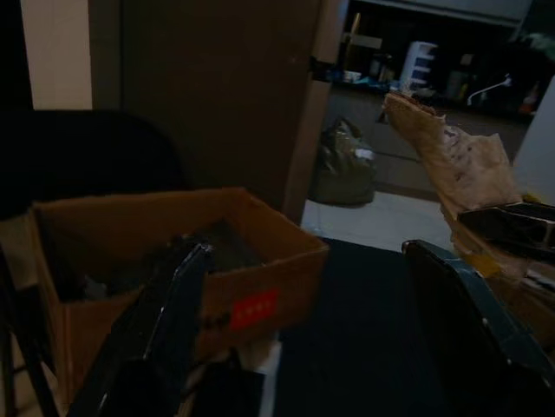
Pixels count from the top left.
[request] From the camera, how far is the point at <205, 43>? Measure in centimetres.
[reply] 83.7
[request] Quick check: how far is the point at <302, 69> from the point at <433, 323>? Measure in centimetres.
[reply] 82.3
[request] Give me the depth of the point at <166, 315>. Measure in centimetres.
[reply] 7.5
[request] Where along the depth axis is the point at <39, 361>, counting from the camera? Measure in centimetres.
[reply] 58.6
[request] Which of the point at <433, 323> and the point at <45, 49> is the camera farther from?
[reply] point at <45, 49>
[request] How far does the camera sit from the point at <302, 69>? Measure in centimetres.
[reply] 83.3
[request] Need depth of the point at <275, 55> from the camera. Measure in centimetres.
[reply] 82.9
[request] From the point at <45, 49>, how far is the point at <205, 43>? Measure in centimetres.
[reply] 34.8
